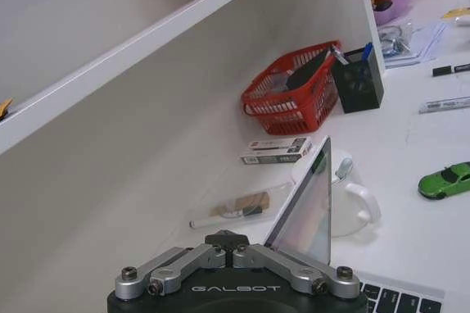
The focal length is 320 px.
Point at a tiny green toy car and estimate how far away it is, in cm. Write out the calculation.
Location: (440, 185)
Edges: (442, 171), (450, 195)
Size in the image = sqrt((450 - 442)**2 + (195 - 171)**2) = 25 px
Real size ~ 3.4 cm
Depth = focal length * real size / size in the image = 320 * 3.4 / 25 = 43.5 cm
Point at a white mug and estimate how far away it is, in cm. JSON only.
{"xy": [356, 210], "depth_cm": 42.0}
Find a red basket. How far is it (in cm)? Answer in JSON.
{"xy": [298, 111], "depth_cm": 66.6}
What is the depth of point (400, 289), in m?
0.341
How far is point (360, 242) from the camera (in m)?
0.426
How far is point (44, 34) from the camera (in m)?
0.470
